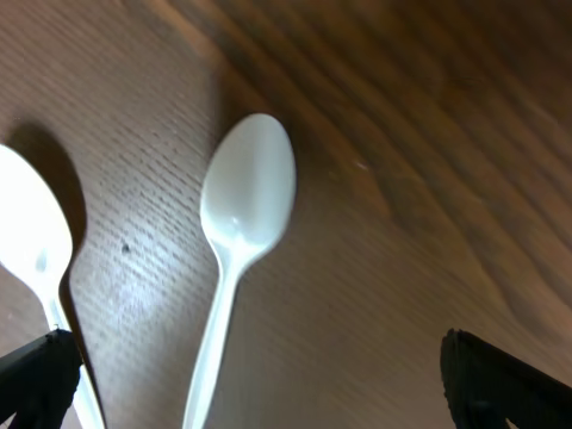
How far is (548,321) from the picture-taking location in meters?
0.190

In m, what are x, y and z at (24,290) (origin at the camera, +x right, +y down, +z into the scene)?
(-0.122, 0.035, 0.169)

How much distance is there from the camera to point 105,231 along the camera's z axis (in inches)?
6.46

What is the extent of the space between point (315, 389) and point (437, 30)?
0.168 meters

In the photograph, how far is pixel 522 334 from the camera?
19.1 cm

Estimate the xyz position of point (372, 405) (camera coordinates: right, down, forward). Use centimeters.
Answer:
(4.3, 9.7, 19.9)

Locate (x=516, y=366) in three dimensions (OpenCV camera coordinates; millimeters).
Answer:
(43, 29, 76)

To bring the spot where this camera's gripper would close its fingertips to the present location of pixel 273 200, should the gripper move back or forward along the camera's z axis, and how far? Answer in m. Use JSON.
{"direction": "forward", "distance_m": 0.067}

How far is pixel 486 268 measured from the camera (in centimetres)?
18.0

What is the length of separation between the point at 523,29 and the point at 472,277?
102mm

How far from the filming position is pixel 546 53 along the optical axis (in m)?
0.156

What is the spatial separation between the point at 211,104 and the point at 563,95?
0.139 meters

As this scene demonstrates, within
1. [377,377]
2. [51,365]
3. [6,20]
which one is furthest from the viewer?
[377,377]

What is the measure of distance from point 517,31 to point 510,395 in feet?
0.452

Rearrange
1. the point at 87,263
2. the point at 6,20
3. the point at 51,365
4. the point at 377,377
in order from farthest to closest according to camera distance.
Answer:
the point at 377,377 > the point at 87,263 > the point at 6,20 > the point at 51,365

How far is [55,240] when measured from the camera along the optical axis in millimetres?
157

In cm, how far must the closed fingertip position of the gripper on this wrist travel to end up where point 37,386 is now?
4.7

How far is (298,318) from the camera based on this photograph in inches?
7.15

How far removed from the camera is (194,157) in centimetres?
15.8

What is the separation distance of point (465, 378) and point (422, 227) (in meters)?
0.093

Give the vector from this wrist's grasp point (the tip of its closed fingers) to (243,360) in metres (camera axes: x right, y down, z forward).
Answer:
(-0.012, 0.037, 0.092)

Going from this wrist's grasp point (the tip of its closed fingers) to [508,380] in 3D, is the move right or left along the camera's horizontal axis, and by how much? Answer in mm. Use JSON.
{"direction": "right", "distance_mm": 49}

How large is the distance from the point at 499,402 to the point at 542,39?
0.461 feet

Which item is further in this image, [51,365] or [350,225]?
[350,225]

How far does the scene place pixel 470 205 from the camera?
171 millimetres

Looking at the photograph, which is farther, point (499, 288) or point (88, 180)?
point (499, 288)
